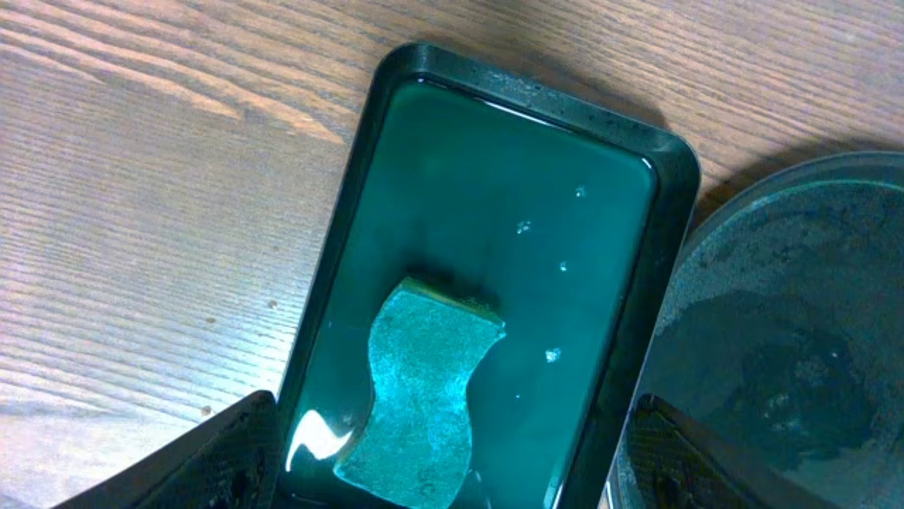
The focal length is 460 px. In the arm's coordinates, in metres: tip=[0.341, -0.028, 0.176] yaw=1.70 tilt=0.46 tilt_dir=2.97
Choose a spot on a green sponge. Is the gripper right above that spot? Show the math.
Green sponge: at (434, 332)
Where the gripper would land: (411, 311)
Gap right in the picture ≈ 0.012 m
Gap up in the picture ≈ -0.013 m
Picture right, in the arm's axes = (cos(yaw), sin(yaw)) = (cos(1.70), sin(1.70)) = (-0.129, 0.992)
Picture up, in the arm's axes = (-sin(yaw), cos(yaw)) = (-0.992, -0.129)
Move = gap right * picture right + gap up * picture up = 0.012 * (-0.129, 0.992) + (-0.013) * (-0.992, -0.129) = (0.011, 0.014) m
Target = tip + move = (0.341, -0.028) + (0.011, 0.014) = (0.352, -0.014) m
Length of the move = sqrt(0.011^2 + 0.014^2) = 0.018 m
Lined up (within 0.02 m)? 0.018 < 0.02, so yes
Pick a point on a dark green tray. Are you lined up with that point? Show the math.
Dark green tray: at (516, 195)
Where the gripper would land: (411, 311)
Gap right in the picture ≈ 0.065 m
Gap up in the picture ≈ 0.066 m
Picture right, in the arm's axes = (cos(yaw), sin(yaw)) = (cos(1.70), sin(1.70)) = (-0.129, 0.992)
Picture up, in the arm's axes = (-sin(yaw), cos(yaw)) = (-0.992, -0.129)
Move = gap right * picture right + gap up * picture up = 0.065 * (-0.129, 0.992) + 0.066 * (-0.992, -0.129) = (-0.074, 0.056) m
Target = tip + move = (0.341, -0.028) + (-0.074, 0.056) = (0.267, 0.028) m
Length of the move = sqrt((-0.074)^2 + 0.056^2) = 0.093 m
Lined up (within 0.02 m)? 0.093 >= 0.02, so no
